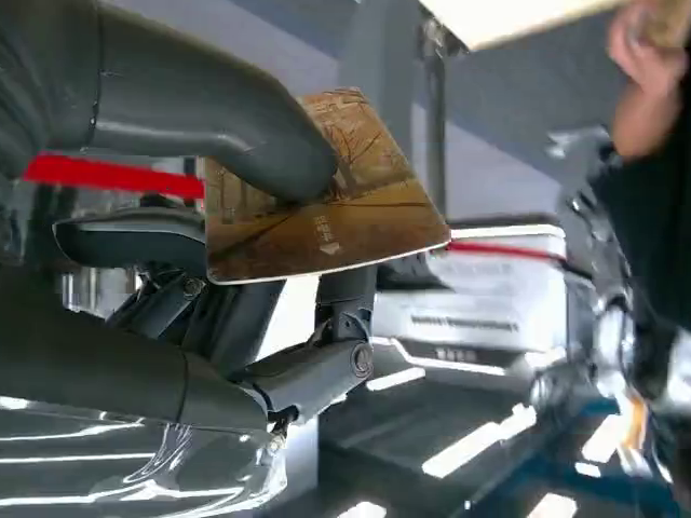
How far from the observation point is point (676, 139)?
28.93 inches

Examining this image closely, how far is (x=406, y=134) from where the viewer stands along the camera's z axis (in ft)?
4.630

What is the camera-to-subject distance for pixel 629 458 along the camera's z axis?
1.751 m

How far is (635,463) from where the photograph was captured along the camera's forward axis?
1.740m

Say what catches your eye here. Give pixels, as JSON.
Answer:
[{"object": "brown picture-printed plastic card", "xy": [326, 206]}]

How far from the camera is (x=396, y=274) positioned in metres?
1.268
